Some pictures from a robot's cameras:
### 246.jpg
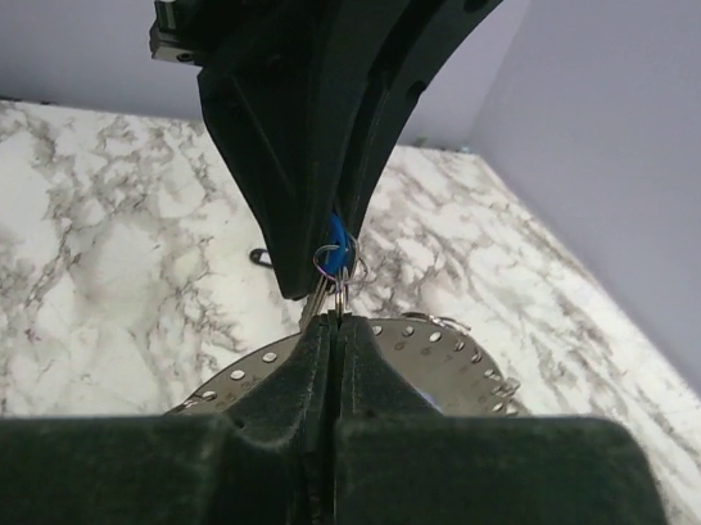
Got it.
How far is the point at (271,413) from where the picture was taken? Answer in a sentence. From the lens, the point at (271,413) is about 3.1 inches away.
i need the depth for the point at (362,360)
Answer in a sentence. The distance from the camera to the point at (362,360) is 4.1 inches.
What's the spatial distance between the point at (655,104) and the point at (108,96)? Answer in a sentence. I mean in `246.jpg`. The real-world distance between the point at (655,104) and the point at (108,96) is approximately 27.6 inches.
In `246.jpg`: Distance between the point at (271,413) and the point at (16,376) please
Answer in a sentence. The point at (271,413) and the point at (16,376) sit about 13.8 inches from each other.
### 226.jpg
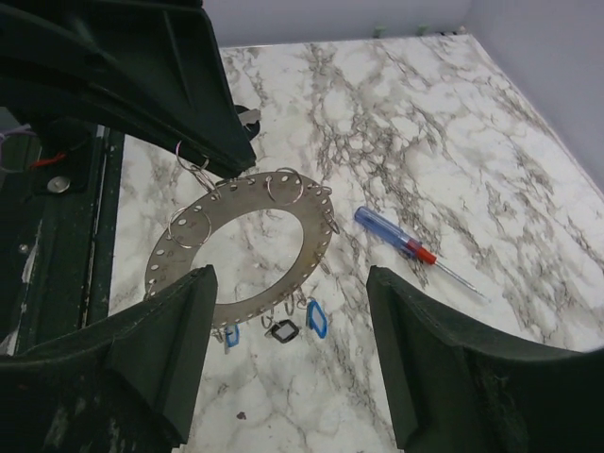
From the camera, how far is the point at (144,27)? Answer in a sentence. The range from the camera to the point at (144,27) is 6.7 inches.
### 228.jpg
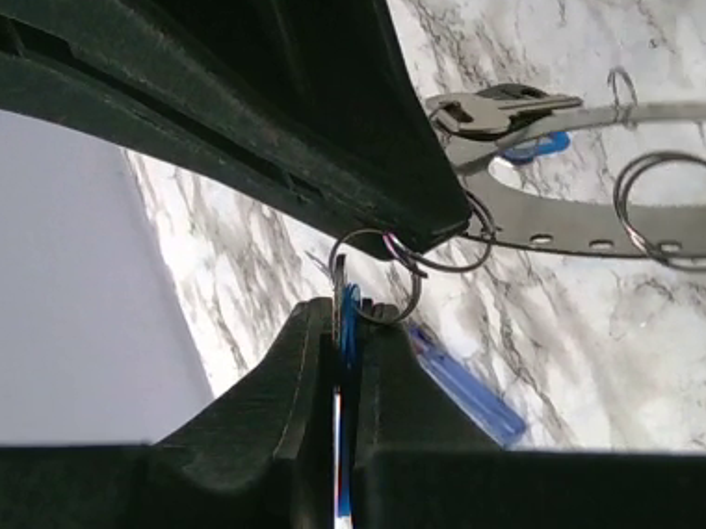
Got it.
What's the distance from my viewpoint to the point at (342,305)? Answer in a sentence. The z-distance from the camera to the point at (342,305) is 5.4 inches.
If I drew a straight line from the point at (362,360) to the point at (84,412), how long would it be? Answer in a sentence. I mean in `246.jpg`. The point at (362,360) and the point at (84,412) sit about 12.2 inches from each other.
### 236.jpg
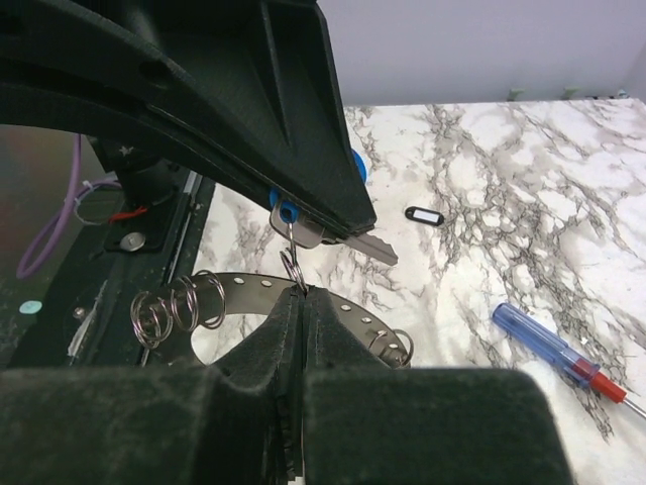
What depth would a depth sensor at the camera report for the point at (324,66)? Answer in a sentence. The point at (324,66) sits 5.4 inches from the camera.
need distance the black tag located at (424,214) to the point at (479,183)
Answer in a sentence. The distance from the black tag located at (424,214) to the point at (479,183) is 4.2 inches.
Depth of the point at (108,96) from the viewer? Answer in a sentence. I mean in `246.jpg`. Seen from the camera, the point at (108,96) lies at a depth of 26.9 inches.
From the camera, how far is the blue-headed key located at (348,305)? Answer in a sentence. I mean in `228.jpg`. From the look of it, the blue-headed key located at (348,305) is 5.5 inches from the camera.
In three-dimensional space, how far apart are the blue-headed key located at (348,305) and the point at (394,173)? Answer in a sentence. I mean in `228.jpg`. The blue-headed key located at (348,305) and the point at (394,173) sit about 1.1 inches from each other.
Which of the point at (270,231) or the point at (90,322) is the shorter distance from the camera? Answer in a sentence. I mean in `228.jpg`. Comparing the point at (270,231) and the point at (90,322), the smaller distance from the camera belongs to the point at (270,231).
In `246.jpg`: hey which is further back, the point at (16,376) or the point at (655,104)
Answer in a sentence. Depth comparison of the point at (16,376) and the point at (655,104): the farther is the point at (655,104).
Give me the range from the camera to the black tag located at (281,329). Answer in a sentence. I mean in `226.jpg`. Along the camera's viewing axis, the black tag located at (281,329) is 16.6 inches out.
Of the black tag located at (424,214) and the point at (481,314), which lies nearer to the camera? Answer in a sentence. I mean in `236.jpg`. Of the two, the black tag located at (424,214) and the point at (481,314), the one nearest the camera is the point at (481,314).
